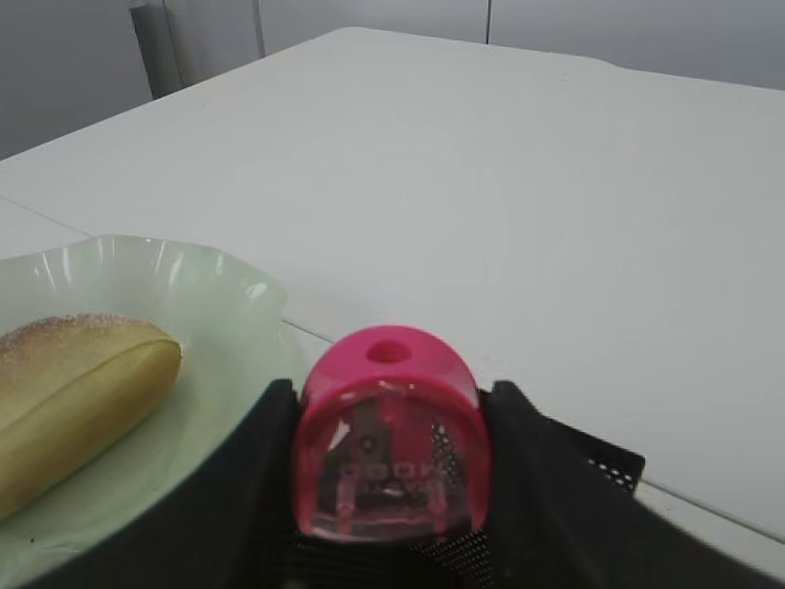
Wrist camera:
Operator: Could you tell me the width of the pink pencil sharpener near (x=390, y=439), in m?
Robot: 0.033 meters
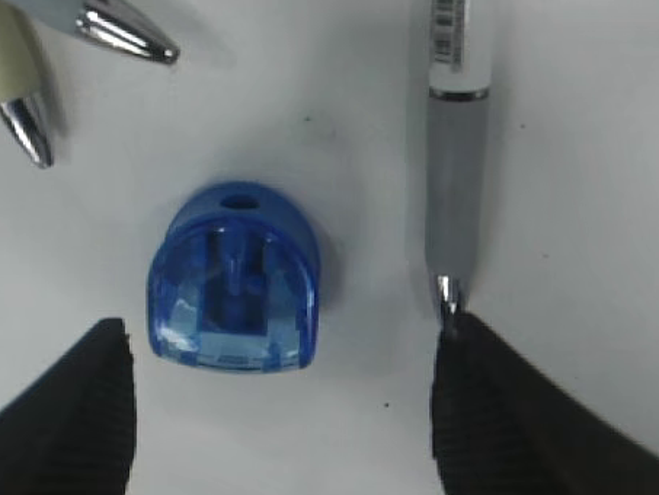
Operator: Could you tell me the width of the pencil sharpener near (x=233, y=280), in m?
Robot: 0.036 meters
